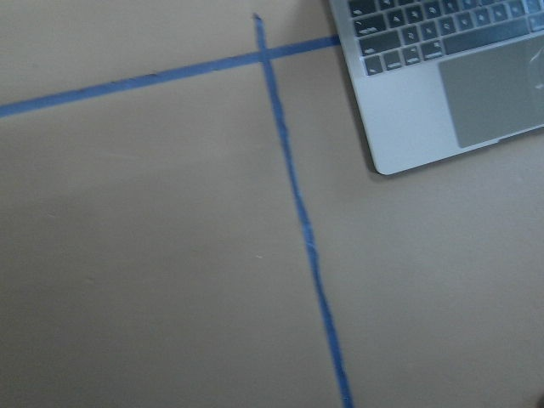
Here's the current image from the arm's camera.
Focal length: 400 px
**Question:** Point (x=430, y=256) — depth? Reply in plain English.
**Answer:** About 37.9 cm from the camera.

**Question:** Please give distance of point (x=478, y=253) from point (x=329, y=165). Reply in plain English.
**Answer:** Best guess: 17.1 cm.

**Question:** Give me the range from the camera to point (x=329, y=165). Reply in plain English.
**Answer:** Roughly 37.0 cm.

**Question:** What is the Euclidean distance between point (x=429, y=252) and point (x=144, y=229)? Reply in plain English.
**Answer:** Somewhere around 26.6 cm.

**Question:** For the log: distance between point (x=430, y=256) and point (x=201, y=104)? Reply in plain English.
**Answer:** Close to 25.8 cm.

